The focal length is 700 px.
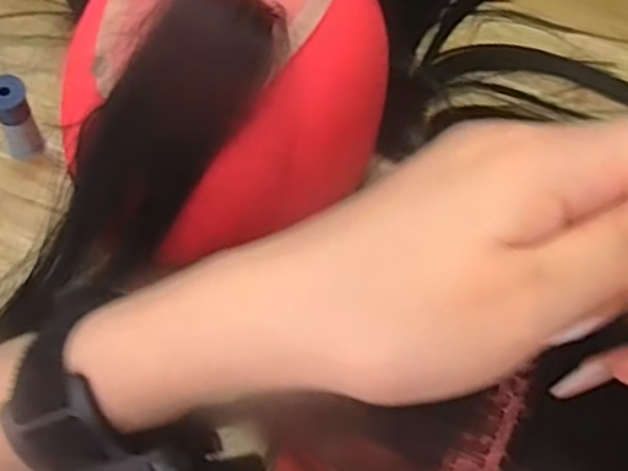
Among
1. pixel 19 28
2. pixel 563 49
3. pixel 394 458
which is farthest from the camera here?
pixel 563 49

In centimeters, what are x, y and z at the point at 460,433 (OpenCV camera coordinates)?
(5.4, 7.3, 25.7)

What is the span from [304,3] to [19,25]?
22.8 centimetres

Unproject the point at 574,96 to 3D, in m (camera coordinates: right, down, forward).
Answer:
(0.168, -0.089, 0.477)

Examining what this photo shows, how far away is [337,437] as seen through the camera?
0.268 meters

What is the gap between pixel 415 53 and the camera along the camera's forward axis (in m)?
0.477

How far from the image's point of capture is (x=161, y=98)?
0.310 meters

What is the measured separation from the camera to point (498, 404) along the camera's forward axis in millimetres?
255

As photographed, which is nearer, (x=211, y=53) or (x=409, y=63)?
(x=211, y=53)

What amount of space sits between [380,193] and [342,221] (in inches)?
0.48

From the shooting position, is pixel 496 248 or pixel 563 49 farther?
pixel 563 49

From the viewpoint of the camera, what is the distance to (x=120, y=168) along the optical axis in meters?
0.312

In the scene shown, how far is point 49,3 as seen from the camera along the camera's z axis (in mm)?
468

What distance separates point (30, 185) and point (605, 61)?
38.1cm

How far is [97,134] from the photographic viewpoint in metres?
0.314

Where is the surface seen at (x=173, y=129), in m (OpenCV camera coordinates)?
(-0.063, -0.048, 0.313)

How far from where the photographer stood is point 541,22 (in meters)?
0.503

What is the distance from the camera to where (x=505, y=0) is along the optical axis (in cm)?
50.9

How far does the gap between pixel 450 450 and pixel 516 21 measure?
0.344 metres

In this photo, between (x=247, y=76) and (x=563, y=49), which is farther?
(x=563, y=49)

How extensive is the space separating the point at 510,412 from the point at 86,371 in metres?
0.151

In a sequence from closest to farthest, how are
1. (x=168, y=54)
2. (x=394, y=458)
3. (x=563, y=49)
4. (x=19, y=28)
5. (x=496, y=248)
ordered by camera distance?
(x=496, y=248) < (x=394, y=458) < (x=168, y=54) < (x=19, y=28) < (x=563, y=49)

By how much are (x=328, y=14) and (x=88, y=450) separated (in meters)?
0.226
